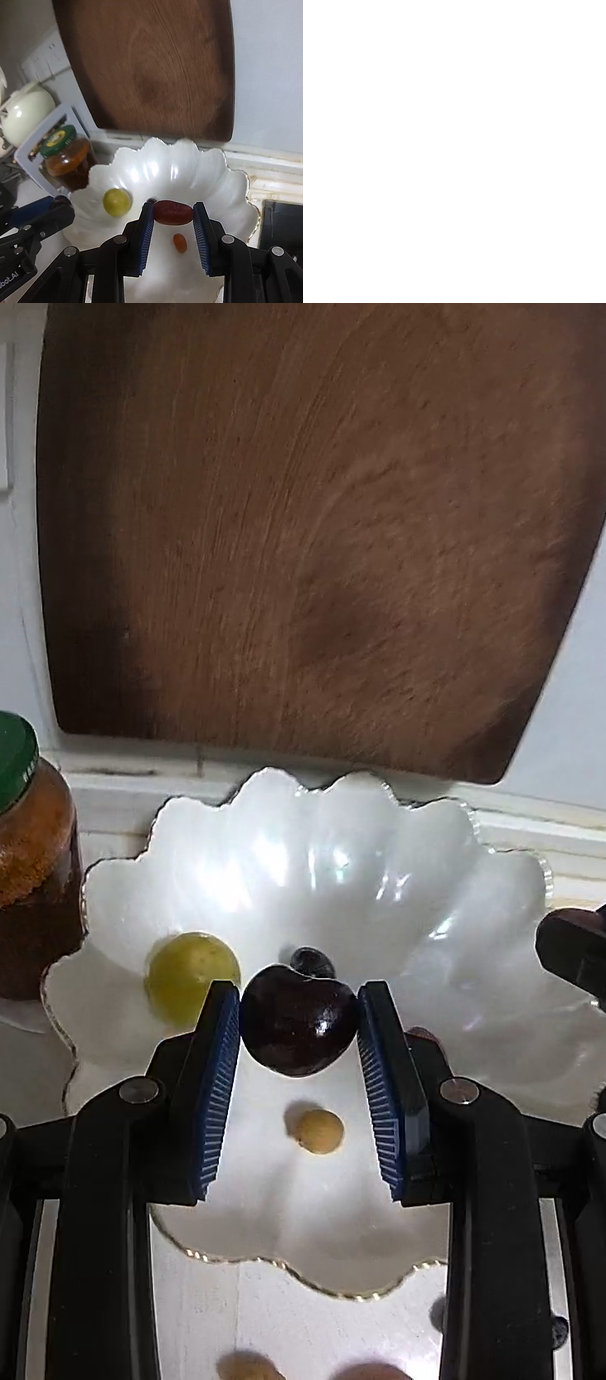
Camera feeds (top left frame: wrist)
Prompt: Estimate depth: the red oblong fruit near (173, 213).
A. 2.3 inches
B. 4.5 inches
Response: B

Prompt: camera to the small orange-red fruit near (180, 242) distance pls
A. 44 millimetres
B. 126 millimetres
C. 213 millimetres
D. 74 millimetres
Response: C

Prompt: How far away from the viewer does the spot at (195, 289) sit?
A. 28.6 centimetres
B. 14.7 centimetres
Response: B

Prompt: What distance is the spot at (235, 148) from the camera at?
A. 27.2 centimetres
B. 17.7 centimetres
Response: A

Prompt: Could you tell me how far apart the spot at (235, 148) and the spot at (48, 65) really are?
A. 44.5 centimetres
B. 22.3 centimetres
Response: A

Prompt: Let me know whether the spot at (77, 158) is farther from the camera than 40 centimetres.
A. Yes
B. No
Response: B

